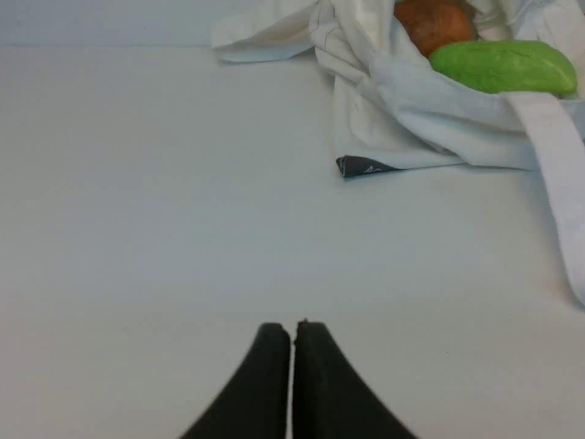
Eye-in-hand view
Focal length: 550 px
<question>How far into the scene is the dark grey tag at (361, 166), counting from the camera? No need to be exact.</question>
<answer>about 39 centimeters</answer>
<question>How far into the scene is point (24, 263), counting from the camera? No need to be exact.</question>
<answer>about 32 centimeters</answer>
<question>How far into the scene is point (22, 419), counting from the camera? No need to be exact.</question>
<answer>about 25 centimeters</answer>
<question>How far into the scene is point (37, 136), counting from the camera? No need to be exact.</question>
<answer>about 43 centimeters</answer>
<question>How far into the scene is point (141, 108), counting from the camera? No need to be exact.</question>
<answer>about 46 centimeters</answer>
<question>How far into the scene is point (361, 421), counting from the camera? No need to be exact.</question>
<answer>about 8 centimeters</answer>
